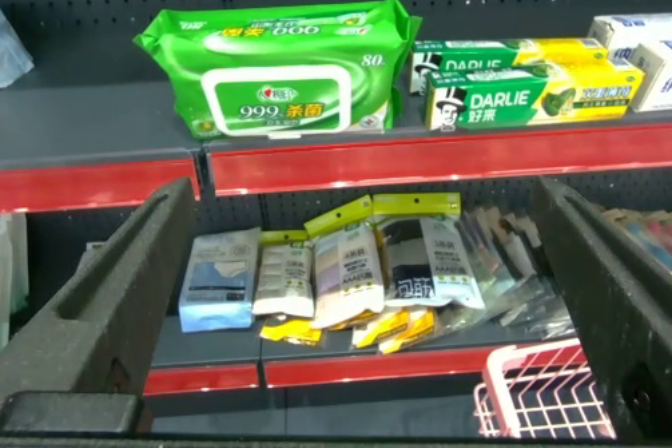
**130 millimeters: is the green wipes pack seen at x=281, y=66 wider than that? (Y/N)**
N

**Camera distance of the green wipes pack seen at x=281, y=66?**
331 millimeters

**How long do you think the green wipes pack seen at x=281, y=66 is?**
180 millimeters

